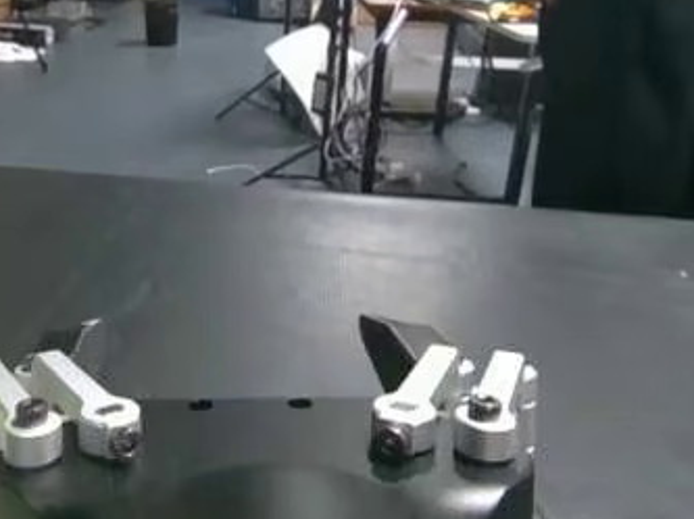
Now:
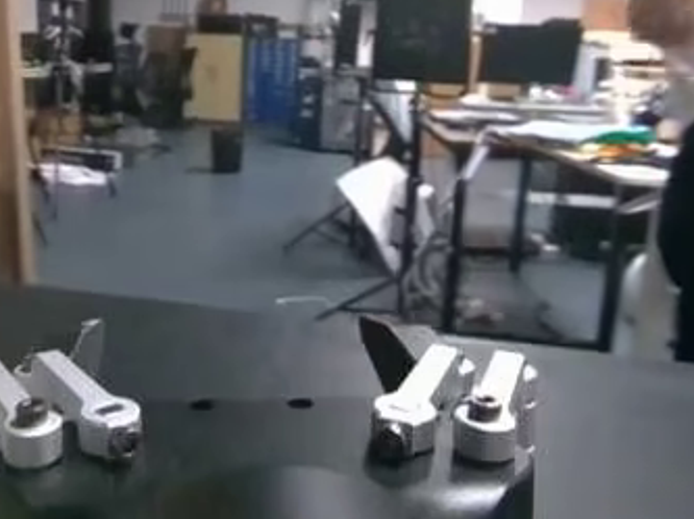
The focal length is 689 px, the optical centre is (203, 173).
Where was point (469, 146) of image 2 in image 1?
[391, 10]
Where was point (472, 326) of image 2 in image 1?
[391, 187]
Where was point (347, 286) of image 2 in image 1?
[274, 154]
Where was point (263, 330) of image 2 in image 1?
[119, 192]
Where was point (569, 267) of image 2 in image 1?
[488, 128]
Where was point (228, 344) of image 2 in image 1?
[79, 207]
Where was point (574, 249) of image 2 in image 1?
[498, 111]
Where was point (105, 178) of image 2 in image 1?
[35, 54]
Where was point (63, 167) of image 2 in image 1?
out of view
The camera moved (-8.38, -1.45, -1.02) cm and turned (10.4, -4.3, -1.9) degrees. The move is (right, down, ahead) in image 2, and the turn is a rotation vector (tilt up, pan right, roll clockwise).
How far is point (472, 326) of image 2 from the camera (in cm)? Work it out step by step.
In image 1: (391, 187)
Lens distortion: small
With the camera's turn undone = (391, 187) rotated by (-10.4, 4.3, 1.9) degrees = (450, 323)
Parallax in x = 450 − 472 = -22 px
Pixels from centre = 450 − 203 = 247 px
Depth = (focal length × move right − pixels from centre × move ahead) ÷ parallax = (689 × (-8.38) − 247 × (-1.02)) ÷ (-22) = (-5773.82 − (-251.94)) ÷ (-22) = -5521.88 ÷ (-22) = 251.0 cm
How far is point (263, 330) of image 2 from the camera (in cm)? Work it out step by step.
In image 1: (119, 192)
Lens distortion: small
With the camera's turn undone = (119, 192) rotated by (-10.4, 4.3, 1.9) degrees = (167, 317)
Parallax in x = 167 − 263 = -96 px
Pixels from centre = 167 − 203 = -36 px
Depth = (focal length × move right − pixels from centre × move ahead) ÷ parallax = (689 × (-8.38) − (-36) × (-1.02)) ÷ (-96) = (-5773.82 − 36.72) ÷ (-96) = -5810.54 ÷ (-96) = 60.5 cm
